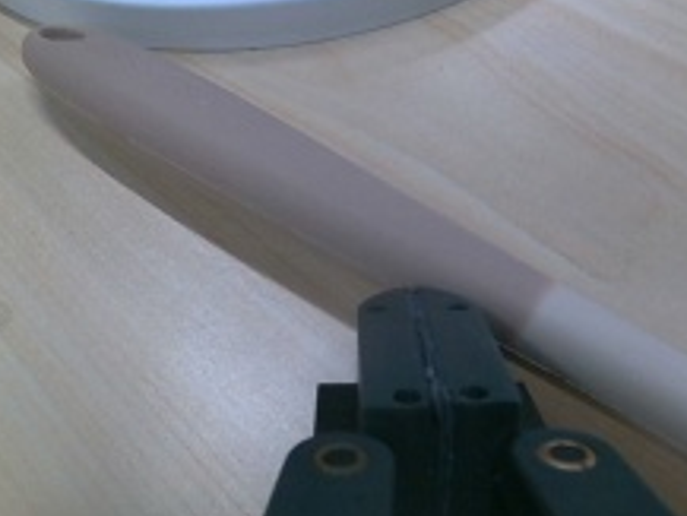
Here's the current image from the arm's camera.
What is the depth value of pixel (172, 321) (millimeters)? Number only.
125
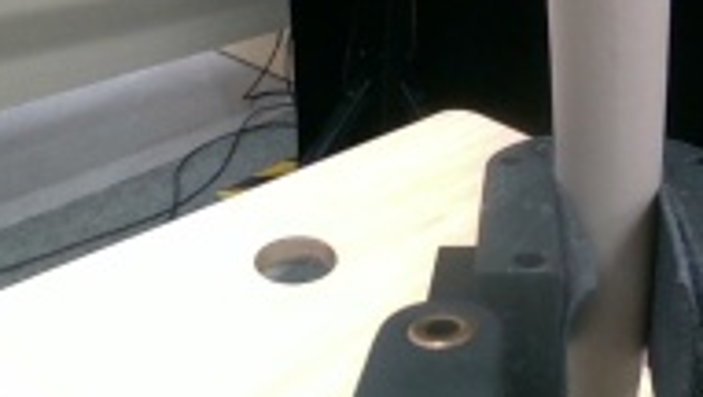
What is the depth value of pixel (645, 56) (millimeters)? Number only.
78
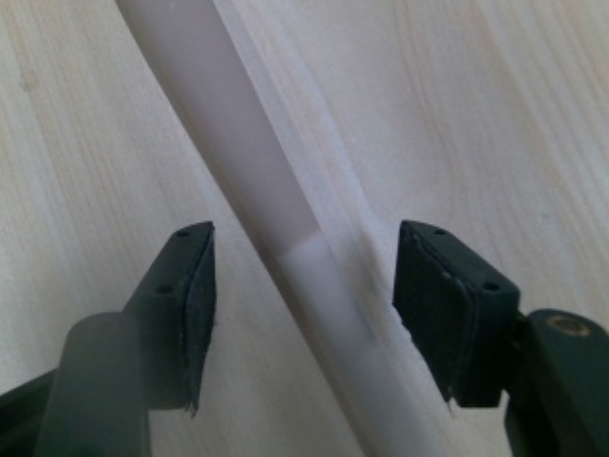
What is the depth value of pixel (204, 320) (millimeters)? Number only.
84
